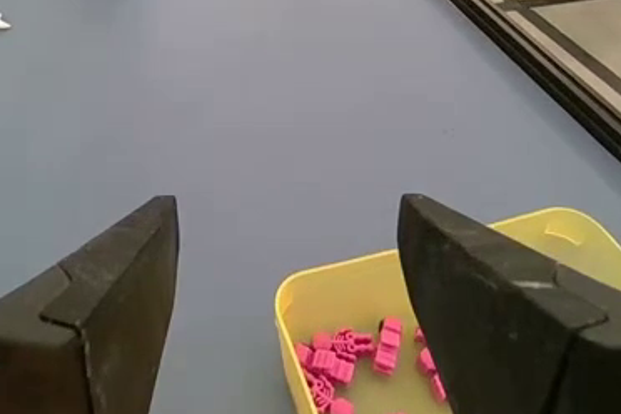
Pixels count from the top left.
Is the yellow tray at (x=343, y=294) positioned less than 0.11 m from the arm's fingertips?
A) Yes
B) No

B

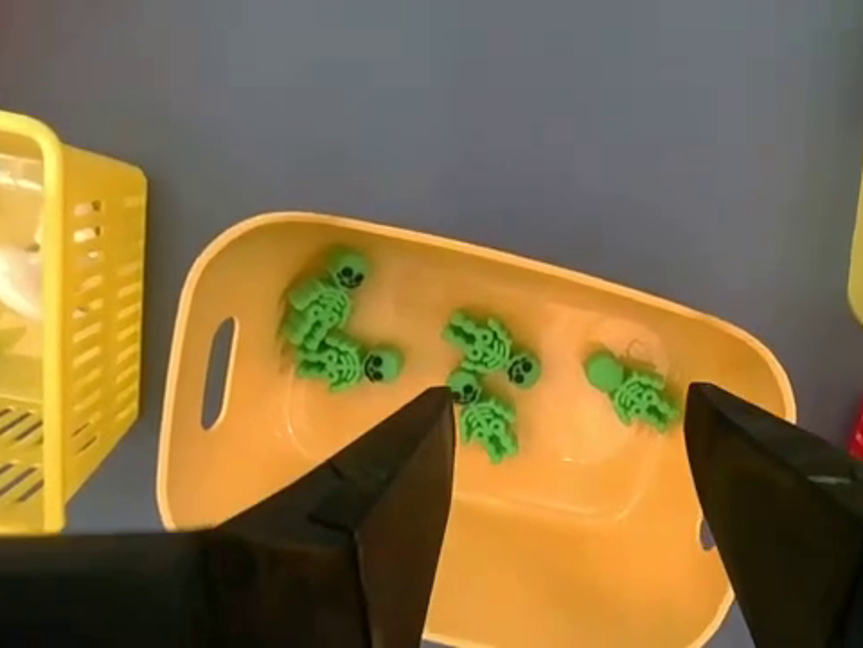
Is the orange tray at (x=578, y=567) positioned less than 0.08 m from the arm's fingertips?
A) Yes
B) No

B

